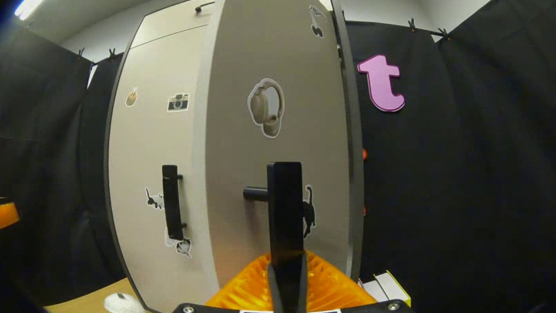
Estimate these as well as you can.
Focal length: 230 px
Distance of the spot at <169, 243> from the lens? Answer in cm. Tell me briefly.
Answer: In this image, the depth of the spot at <169, 243> is roughly 27 centimetres.
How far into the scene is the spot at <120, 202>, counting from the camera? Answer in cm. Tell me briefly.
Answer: Looking through the camera, the spot at <120, 202> is about 29 centimetres away.
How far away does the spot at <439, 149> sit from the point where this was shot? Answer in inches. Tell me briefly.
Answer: The spot at <439, 149> is at a depth of 25 inches.
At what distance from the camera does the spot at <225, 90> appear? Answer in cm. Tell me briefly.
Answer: The spot at <225, 90> is at a depth of 14 centimetres.
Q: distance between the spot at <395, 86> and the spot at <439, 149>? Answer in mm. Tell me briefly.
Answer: The 3D distance between the spot at <395, 86> and the spot at <439, 149> comes to 302 millimetres.
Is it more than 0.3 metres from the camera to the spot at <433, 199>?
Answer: Yep
